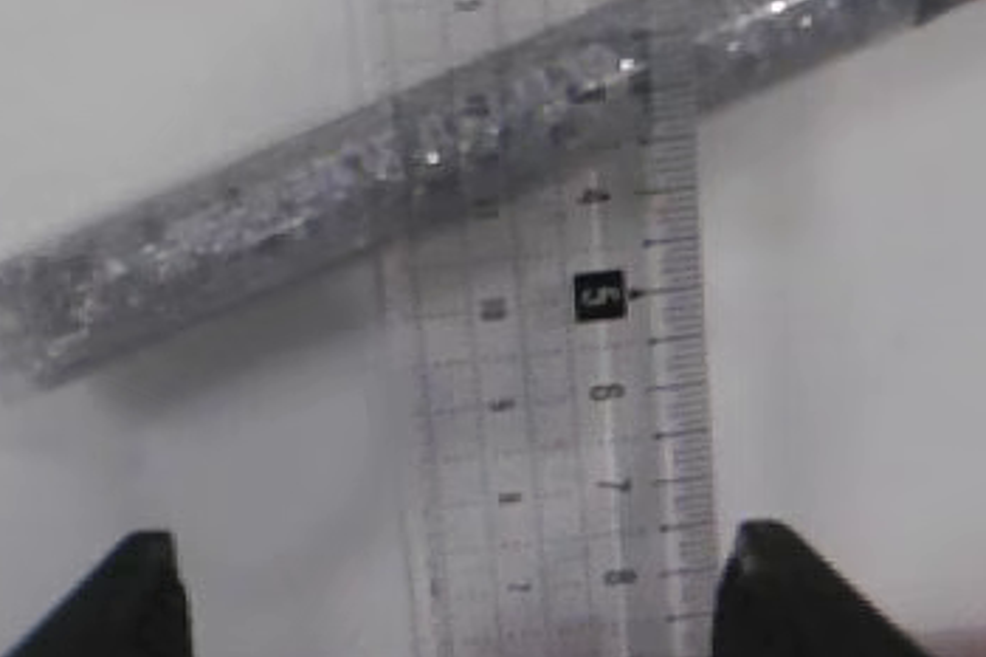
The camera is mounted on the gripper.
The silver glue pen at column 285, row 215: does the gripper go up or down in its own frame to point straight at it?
up

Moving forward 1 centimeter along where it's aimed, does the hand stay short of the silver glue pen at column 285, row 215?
yep

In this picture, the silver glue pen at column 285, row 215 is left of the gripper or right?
left

